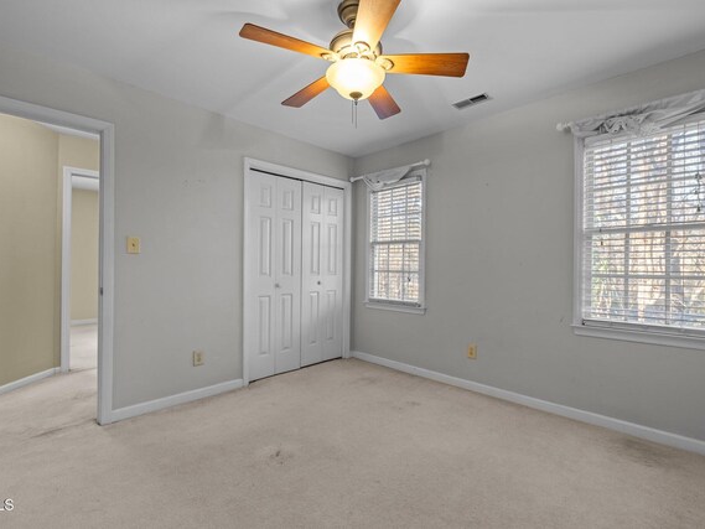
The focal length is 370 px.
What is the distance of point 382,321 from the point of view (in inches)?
165

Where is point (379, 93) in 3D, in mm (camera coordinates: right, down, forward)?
(165, -1009, 2172)

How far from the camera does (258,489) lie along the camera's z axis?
191 centimetres

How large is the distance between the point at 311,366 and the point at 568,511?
9.45 feet

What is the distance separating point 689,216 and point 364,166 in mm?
3069

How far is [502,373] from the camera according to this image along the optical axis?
3.14m

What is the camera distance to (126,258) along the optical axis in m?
2.84

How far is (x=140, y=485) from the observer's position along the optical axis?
6.42ft

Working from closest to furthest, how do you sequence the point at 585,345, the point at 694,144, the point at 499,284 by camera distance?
the point at 694,144, the point at 585,345, the point at 499,284

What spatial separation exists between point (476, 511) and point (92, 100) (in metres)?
3.49

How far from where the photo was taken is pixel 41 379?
3.67 m

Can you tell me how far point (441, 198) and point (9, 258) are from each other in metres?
3.94

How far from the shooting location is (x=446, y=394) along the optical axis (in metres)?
3.24

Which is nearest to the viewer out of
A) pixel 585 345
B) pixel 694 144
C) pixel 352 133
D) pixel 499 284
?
pixel 694 144

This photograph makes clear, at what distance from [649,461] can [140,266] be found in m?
3.66

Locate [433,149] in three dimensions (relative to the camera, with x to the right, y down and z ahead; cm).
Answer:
(82, -116, 369)

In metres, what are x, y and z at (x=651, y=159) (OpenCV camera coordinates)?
(2.01, -0.71, 2.39)

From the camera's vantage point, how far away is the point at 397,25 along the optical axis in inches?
80.8

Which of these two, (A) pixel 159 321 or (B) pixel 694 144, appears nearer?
(B) pixel 694 144

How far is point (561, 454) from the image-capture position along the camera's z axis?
7.23ft

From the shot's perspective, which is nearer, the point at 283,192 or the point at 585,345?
the point at 585,345

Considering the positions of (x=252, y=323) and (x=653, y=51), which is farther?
(x=252, y=323)

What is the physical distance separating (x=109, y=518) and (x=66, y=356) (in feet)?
9.41
